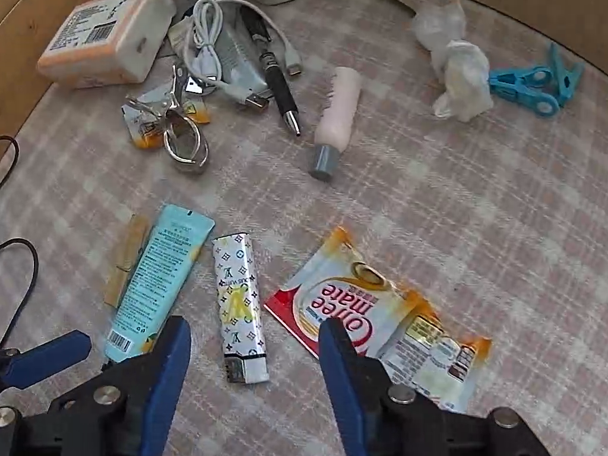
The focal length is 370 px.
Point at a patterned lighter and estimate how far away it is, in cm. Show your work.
Position in the image: (239, 310)
Edges: (230, 234), (248, 384)
Size in pixels = sqrt((248 - 230)**2 + (384 - 234)**2) = 151 px
Physical size ~ 8.1 cm
Depth = focal length * physical size / size in pixels = 370 * 8.1 / 151 = 19.8 cm
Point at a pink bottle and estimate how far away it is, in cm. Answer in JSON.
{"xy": [336, 120], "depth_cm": 19.2}
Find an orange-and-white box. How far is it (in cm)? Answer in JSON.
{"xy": [107, 40], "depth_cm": 23.0}
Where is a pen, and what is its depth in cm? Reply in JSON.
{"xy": [276, 78], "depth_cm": 22.2}
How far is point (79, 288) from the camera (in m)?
0.23
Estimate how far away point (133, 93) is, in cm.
27.2
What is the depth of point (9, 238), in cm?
27.4
